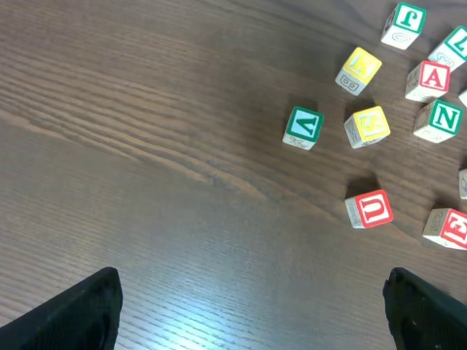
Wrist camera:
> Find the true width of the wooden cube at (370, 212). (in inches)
Around 1.5 inches
